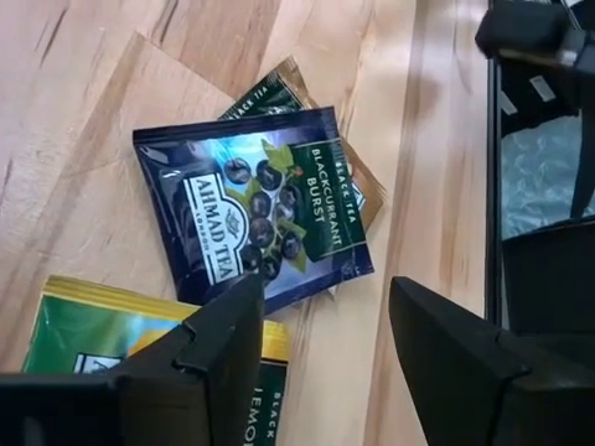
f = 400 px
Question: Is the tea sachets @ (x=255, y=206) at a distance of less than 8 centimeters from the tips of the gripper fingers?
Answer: yes

